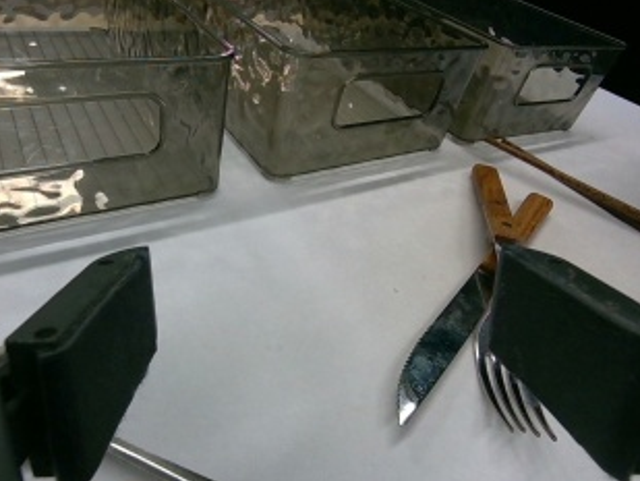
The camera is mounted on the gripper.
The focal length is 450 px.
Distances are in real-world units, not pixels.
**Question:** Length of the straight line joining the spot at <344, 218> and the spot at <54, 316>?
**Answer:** Around 7.7 in.

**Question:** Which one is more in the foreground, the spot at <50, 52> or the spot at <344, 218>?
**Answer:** The nearer one is the spot at <344, 218>.

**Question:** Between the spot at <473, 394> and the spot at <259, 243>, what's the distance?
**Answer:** Just about 4.5 in.

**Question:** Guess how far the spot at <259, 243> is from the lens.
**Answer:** The depth is 8.7 in.

